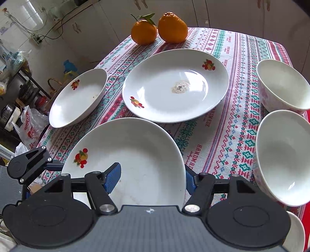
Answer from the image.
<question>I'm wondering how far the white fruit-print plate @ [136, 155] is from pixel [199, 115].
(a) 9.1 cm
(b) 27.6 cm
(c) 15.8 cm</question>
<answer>(a)</answer>
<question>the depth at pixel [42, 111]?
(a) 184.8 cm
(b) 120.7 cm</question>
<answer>(b)</answer>
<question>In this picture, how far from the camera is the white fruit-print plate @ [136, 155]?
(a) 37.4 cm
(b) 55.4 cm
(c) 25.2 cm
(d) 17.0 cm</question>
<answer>(d)</answer>
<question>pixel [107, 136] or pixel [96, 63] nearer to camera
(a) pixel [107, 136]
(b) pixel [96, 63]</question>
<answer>(a)</answer>
